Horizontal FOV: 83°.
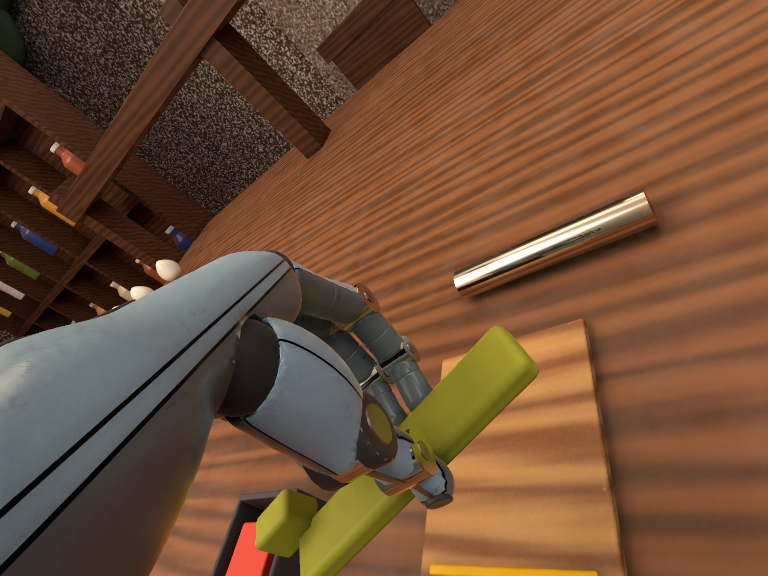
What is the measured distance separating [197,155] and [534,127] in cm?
305.0

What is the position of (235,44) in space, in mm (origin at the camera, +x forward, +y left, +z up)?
(1137, 391, 641)

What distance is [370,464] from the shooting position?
12.5cm

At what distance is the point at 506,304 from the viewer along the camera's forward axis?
36.7 cm

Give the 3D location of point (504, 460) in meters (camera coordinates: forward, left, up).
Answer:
(0.273, -0.076, -0.109)

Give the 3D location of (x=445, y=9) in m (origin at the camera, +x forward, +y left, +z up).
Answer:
(1.994, -0.284, 1.286)

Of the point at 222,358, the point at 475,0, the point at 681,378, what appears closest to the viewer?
the point at 222,358

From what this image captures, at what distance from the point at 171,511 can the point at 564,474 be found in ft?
0.765

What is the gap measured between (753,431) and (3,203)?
2.749 metres

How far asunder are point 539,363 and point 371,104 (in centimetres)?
103.8

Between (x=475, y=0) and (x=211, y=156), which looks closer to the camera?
(x=475, y=0)

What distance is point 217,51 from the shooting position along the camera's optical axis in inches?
43.74

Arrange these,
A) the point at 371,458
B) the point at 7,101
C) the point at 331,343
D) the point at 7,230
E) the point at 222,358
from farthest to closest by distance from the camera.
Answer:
the point at 7,230 → the point at 7,101 → the point at 331,343 → the point at 371,458 → the point at 222,358

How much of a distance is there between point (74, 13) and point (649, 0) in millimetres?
3107

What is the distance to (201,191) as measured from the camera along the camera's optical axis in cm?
330.7

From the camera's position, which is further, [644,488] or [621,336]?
[621,336]

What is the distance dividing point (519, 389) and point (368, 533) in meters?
0.092

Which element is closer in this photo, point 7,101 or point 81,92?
point 7,101

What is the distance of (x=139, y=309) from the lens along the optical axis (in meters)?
0.087

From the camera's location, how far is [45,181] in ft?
6.205

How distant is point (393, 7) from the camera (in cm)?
178.7

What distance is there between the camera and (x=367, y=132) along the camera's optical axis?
40.19 inches

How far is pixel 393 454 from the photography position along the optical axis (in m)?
0.131
